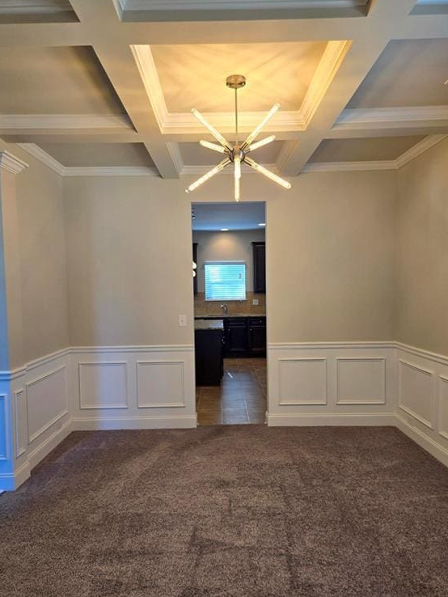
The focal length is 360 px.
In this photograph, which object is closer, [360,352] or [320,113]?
[320,113]

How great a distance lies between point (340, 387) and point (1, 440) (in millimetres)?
3228

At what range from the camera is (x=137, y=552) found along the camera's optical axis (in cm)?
206

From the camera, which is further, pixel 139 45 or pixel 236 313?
pixel 236 313

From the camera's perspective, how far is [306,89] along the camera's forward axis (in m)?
2.43

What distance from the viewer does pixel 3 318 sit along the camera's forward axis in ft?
9.01

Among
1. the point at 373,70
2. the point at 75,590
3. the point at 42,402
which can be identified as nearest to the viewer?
the point at 75,590

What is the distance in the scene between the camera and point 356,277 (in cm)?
394

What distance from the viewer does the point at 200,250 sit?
8.26m

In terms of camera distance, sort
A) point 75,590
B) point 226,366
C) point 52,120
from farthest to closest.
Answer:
point 226,366 > point 52,120 > point 75,590

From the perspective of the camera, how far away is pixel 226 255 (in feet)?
27.2

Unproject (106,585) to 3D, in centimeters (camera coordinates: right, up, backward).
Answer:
(-60, -147, -184)

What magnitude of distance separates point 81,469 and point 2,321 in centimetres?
140

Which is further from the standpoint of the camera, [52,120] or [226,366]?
[226,366]

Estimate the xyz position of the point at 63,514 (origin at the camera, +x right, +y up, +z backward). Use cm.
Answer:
(-109, -147, -244)

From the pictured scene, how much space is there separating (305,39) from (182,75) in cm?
79

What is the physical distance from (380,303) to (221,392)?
2595 millimetres

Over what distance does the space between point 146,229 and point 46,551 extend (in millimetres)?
2897

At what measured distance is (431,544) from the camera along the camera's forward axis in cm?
209

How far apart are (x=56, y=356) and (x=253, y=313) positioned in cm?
506

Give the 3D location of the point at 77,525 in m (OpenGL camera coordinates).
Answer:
(-0.95, -1.47, -2.32)

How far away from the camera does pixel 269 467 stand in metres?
3.04

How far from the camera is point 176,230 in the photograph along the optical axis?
394cm
